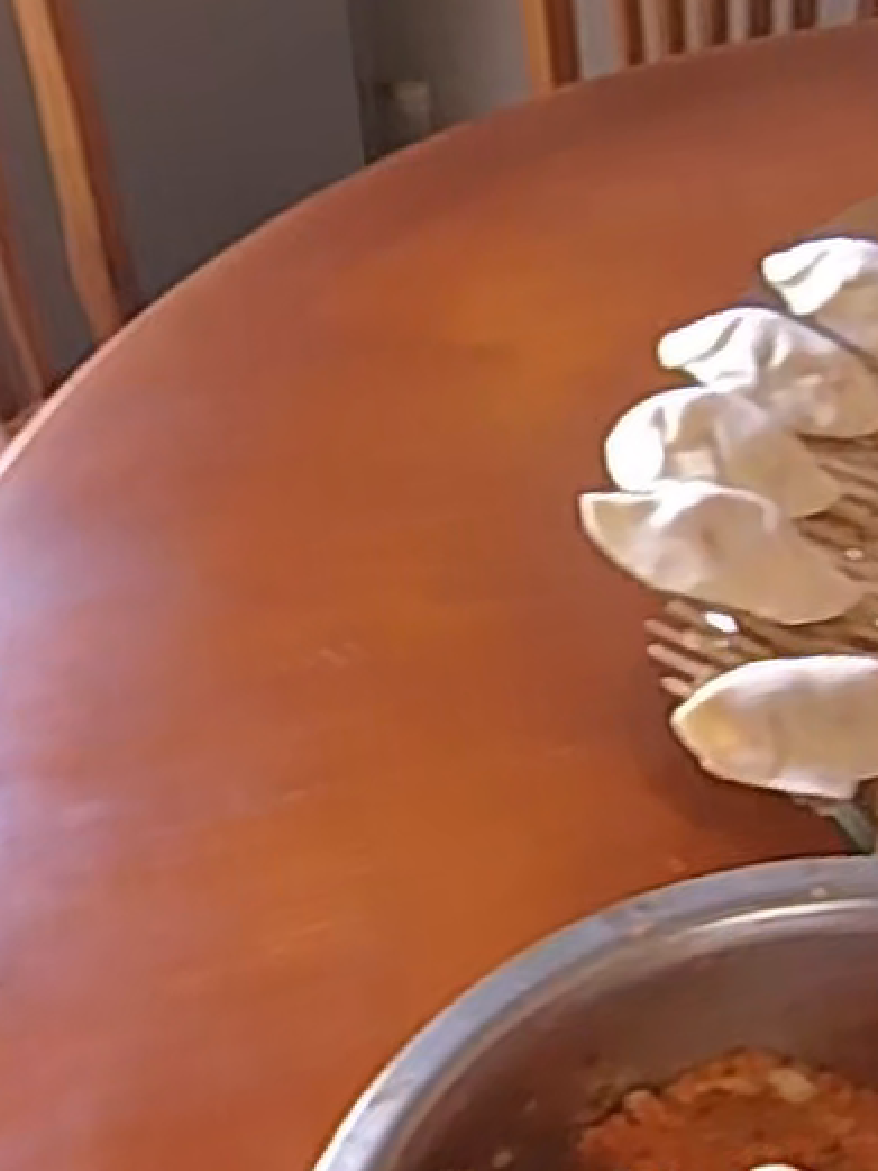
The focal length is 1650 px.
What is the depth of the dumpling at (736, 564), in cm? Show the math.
Edges: (579, 515), (861, 585)
Actual size ≈ 8.5 cm
Size in pixels = √((861 − 579)² + (585 − 515)²) = 291 px
Depth = focal length × actual size / size in pixels = 1650 × 8.5 / 291 = 48.2 cm
